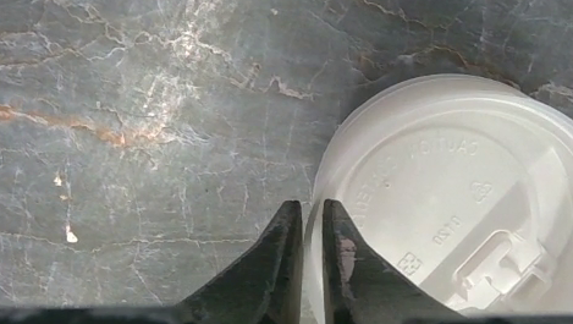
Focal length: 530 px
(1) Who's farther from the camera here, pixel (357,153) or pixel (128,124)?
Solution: pixel (128,124)
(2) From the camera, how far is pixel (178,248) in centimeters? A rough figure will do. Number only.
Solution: 22
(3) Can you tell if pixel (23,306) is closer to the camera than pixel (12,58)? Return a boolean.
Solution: false
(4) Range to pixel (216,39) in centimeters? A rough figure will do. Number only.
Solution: 19
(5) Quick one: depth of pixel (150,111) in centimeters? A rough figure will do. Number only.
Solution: 20
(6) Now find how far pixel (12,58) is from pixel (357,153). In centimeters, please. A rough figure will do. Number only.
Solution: 13
